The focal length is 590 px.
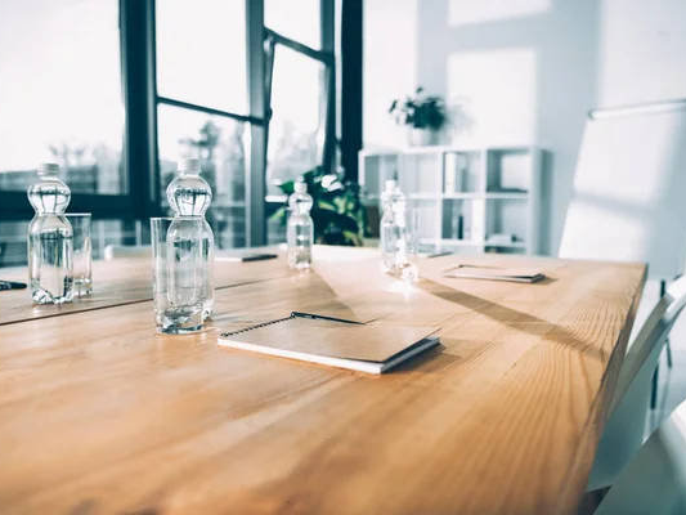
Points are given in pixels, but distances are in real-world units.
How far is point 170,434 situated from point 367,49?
524 centimetres

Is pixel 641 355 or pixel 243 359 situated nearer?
pixel 243 359

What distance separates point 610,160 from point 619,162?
0.06 metres

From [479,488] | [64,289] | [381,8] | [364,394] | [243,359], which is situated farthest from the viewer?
[381,8]

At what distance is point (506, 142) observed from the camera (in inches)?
177

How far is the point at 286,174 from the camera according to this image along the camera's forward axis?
15.3 feet

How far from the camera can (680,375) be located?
3310mm

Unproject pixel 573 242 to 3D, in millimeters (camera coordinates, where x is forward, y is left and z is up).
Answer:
(3636, -1433, 92)

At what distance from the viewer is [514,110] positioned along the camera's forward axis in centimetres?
453

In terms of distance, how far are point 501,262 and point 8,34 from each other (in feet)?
8.02

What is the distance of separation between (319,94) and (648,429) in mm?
3691

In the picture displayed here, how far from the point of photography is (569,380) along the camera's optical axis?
0.61m

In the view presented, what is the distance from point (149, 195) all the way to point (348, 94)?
2432 mm

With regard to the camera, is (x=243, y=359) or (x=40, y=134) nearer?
(x=243, y=359)

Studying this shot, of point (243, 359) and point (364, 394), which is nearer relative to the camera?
point (364, 394)

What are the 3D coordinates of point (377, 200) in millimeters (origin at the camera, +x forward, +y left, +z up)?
(4991, -295, 485)

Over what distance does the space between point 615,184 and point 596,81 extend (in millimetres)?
1053

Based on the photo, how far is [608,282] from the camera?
1.53 metres

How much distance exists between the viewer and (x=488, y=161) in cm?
446

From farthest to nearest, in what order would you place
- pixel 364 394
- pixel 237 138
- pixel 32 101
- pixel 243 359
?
pixel 237 138, pixel 32 101, pixel 243 359, pixel 364 394

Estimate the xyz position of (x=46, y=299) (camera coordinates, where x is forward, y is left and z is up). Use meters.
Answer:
(1.06, 0.52, -0.07)

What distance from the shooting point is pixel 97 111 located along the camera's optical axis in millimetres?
3184

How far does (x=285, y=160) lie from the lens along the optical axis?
466 centimetres
